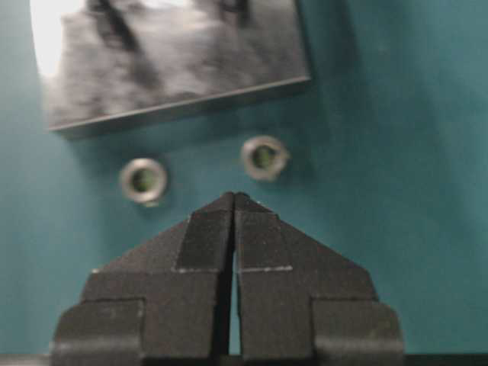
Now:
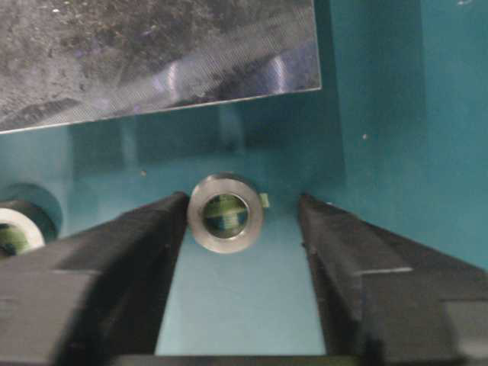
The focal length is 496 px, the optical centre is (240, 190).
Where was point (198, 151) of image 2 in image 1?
[251, 118]
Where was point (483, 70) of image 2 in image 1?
[401, 66]
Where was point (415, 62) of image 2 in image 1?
[364, 65]
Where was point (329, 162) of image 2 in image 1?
[324, 120]
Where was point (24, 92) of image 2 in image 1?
[167, 76]
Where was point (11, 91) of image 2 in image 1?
[162, 76]
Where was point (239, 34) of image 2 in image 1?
[269, 43]
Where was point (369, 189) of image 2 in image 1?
[349, 133]
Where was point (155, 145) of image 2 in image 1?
[227, 116]
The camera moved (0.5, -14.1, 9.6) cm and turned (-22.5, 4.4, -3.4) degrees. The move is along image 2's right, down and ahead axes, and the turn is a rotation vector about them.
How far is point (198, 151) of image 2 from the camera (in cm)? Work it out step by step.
Match in image 1: (251, 118)
Lens distortion: small
Without the rotation = (251, 118) rotated by (22.5, -4.4, 3.4) degrees = (223, -106)
Parallax in y = -106 - 151 = -257 px
Pixels from centre = -106 - 190 = -296 px
Depth = (focal length * move down - pixels from centre * move ahead) / parallax = (496 * (-14.1) - (-296) * 9.6) / (-257) = (-6993.6 - (-2841.6)) / (-257) = -4152 / (-257) = 16.2 cm
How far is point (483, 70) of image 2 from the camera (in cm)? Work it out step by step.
Match in image 1: (401, 66)
Lens distortion: small
Without the rotation = (401, 66) rotated by (22.5, -4.4, 3.4) degrees = (401, -159)
Parallax in y = -159 - 70 = -229 px
Pixels from centre = -159 - 190 = -349 px
Depth = (focal length * move down - pixels from centre * move ahead) / parallax = (496 * (-14.1) - (-349) * 9.6) / (-229) = (-6993.6 - (-3350.4)) / (-229) = -3643.2 / (-229) = 15.9 cm
